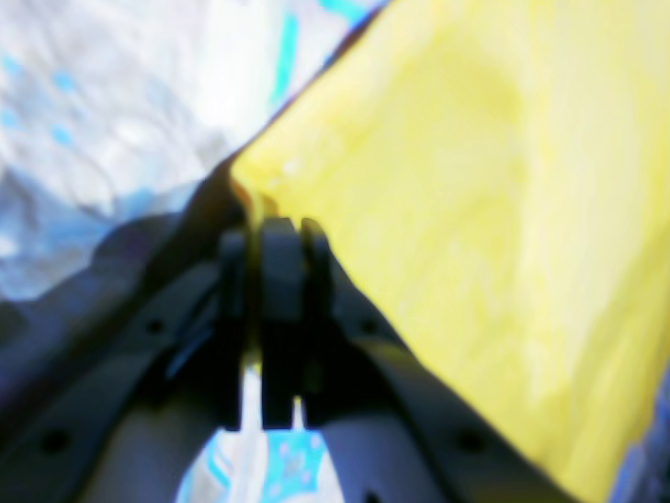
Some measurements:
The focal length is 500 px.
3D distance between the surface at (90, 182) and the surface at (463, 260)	6.0 inches.
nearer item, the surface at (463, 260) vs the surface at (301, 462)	The surface at (301, 462).
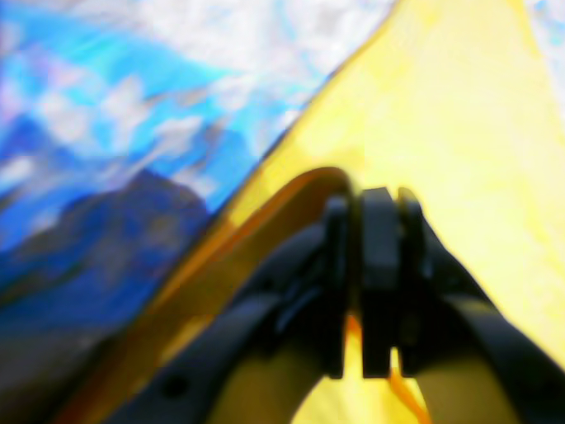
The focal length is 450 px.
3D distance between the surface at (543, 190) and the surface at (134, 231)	11.2 inches.
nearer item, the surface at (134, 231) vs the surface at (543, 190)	The surface at (134, 231).
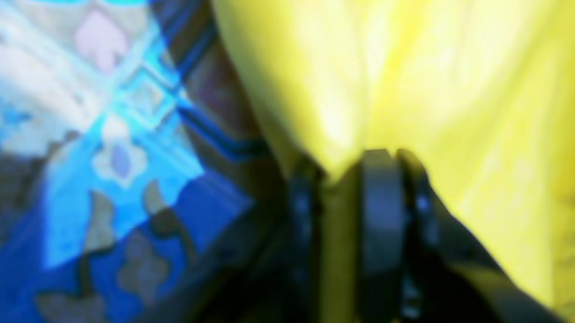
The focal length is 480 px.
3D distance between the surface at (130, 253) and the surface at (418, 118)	3.2 inches.
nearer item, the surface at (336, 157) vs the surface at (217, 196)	The surface at (336, 157).
